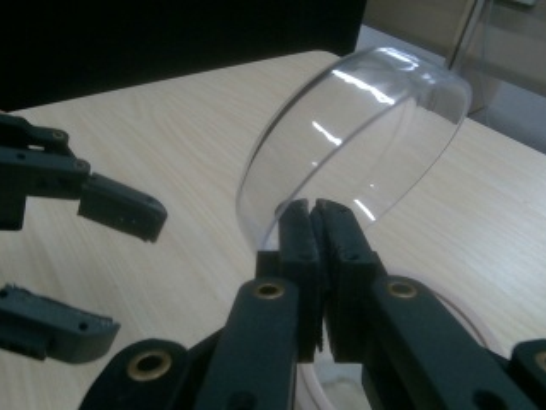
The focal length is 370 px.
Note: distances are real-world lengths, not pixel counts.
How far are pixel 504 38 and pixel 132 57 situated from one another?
1401 millimetres

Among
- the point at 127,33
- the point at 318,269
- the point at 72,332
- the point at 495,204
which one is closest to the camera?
the point at 318,269

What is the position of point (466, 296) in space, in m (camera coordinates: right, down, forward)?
(0.138, 0.065, 0.261)

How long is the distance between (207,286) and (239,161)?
147mm

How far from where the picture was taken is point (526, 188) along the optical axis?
367 mm

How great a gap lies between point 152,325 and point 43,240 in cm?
11.3

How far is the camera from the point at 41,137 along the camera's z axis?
174 mm

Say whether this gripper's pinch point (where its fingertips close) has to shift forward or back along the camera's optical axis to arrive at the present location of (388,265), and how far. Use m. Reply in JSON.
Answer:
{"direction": "forward", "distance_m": 0.165}

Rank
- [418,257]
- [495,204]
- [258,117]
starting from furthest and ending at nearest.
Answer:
[258,117] → [495,204] → [418,257]

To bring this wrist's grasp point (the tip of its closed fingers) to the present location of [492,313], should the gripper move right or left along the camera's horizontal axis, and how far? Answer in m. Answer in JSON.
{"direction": "right", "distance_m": 0.141}

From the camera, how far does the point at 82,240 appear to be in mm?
271

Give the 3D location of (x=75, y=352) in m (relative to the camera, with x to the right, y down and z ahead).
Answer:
(-0.067, 0.050, 0.126)

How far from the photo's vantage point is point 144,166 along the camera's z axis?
341mm

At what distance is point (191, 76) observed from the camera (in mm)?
494

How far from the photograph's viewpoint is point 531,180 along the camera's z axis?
1.247 feet

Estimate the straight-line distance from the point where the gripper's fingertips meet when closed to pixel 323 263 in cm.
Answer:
2.9

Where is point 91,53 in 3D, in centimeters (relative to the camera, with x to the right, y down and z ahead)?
(-31.8, -26.5, 65.0)

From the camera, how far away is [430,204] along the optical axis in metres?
0.336

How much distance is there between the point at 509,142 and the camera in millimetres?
437

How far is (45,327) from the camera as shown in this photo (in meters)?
0.120

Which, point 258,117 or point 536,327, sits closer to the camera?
point 536,327

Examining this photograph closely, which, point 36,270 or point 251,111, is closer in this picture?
point 36,270

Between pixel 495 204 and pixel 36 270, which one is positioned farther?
pixel 495 204

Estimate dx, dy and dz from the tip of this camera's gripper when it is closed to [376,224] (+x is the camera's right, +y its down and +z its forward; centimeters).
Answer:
(7.6, 1.0, 19.7)

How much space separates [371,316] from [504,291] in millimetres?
255

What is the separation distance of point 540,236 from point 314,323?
32.5cm

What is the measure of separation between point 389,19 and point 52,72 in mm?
1565
